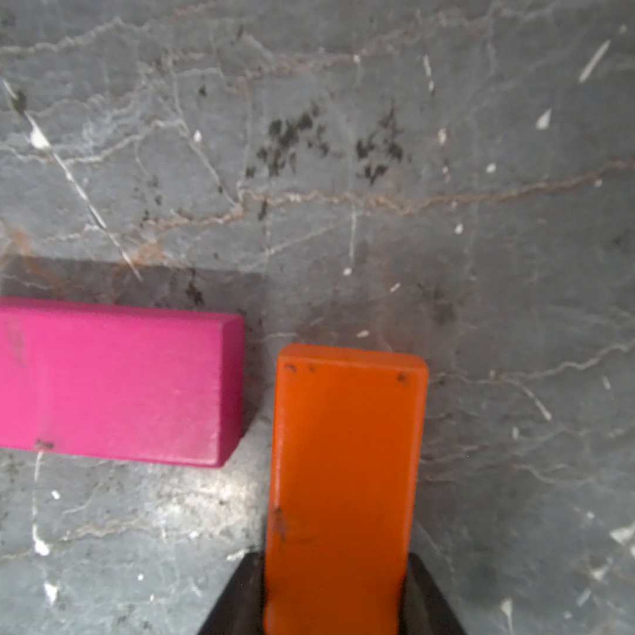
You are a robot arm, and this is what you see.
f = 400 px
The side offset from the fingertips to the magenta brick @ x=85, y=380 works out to 5.1 cm left.
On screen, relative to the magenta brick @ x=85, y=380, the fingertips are lower.
